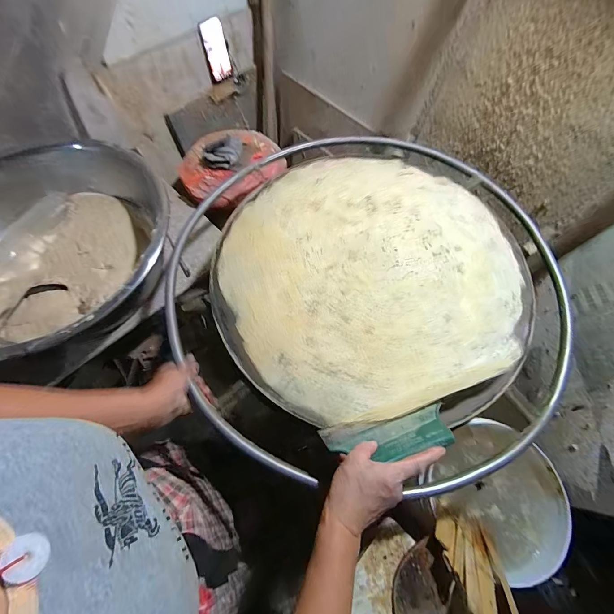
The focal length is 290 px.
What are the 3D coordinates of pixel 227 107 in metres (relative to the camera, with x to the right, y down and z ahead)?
(-0.306, -0.763, 1.123)

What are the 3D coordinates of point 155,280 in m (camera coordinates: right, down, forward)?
(-0.392, -0.069, 0.761)

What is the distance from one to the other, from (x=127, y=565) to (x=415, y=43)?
121.4 cm

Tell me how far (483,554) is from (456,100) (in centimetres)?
105.1

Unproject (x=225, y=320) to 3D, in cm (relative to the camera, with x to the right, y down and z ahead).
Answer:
(-15.4, 2.5, 55.5)

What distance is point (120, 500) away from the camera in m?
0.231

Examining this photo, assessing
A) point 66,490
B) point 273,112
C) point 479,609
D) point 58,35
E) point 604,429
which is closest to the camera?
point 66,490

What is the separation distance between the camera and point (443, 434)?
0.388m

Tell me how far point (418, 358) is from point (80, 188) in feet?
3.352

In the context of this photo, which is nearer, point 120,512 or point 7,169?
point 120,512

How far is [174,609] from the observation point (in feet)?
0.689

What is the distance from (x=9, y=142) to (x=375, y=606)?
1.334 meters

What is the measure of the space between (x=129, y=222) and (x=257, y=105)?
723mm

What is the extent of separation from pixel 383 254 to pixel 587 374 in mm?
584

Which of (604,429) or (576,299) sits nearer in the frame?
(604,429)

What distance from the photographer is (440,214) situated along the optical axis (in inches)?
25.89

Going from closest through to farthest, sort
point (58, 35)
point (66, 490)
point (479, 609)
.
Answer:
point (66, 490)
point (479, 609)
point (58, 35)

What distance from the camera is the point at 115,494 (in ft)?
0.762

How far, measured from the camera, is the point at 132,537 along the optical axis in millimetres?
220

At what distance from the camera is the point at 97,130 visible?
82.9 centimetres

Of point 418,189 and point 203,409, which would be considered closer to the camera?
point 203,409

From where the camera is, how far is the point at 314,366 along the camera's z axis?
0.520m

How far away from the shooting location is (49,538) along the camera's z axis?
0.620 feet
